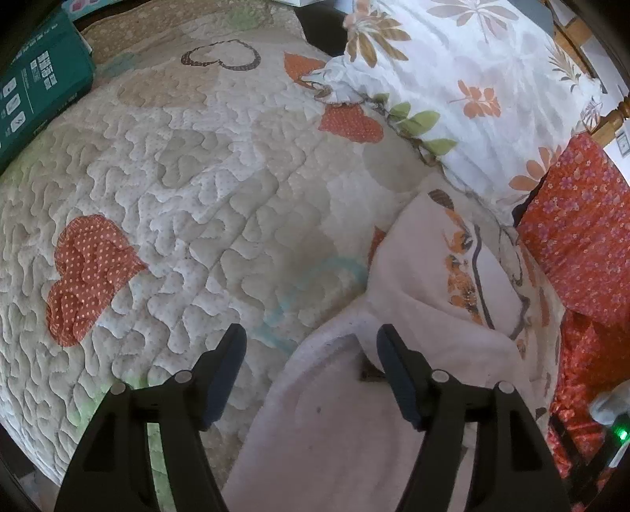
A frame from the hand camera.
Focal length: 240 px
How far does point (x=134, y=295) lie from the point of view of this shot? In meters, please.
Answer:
0.120 m
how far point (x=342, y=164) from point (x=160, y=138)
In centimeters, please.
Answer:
17.7 cm
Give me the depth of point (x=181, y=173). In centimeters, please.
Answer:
15.9 cm
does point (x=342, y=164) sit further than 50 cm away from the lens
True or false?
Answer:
false
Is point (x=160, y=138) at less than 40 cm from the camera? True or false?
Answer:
true
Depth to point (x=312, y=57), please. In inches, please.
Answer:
11.4 in
